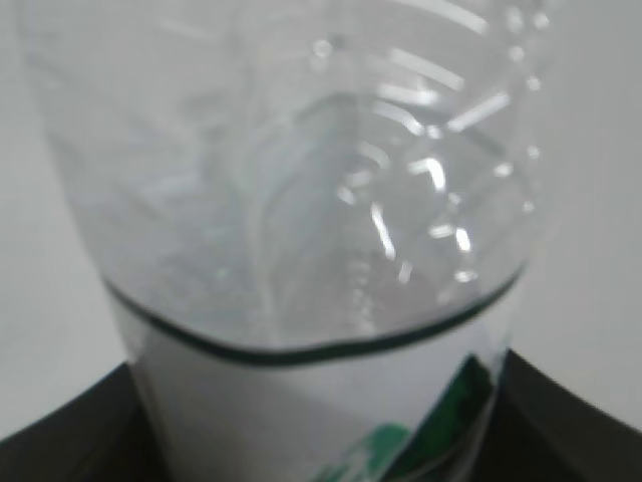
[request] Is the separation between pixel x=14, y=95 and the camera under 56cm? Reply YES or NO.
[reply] YES.
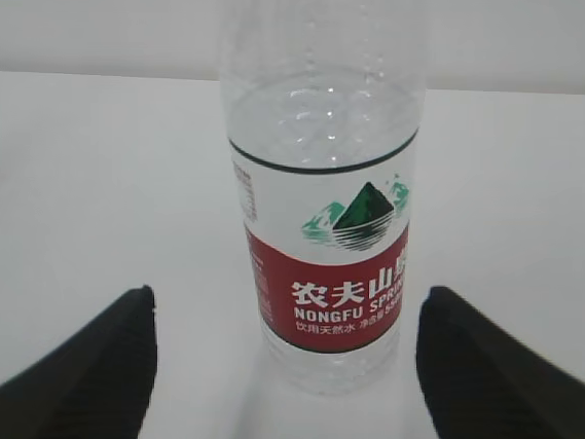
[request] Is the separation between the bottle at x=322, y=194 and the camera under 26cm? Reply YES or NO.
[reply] YES.
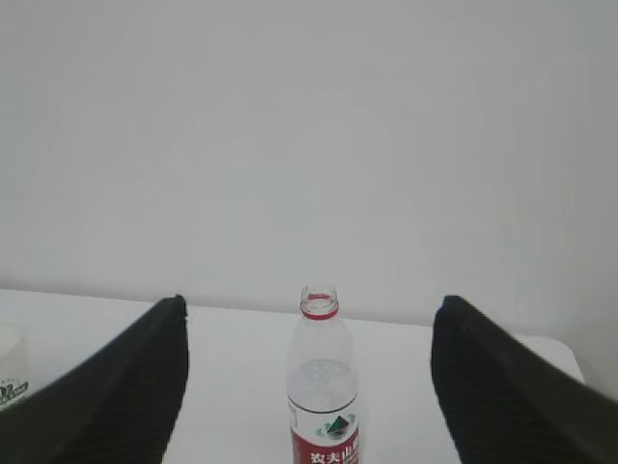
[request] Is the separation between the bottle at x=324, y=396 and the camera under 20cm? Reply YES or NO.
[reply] NO.
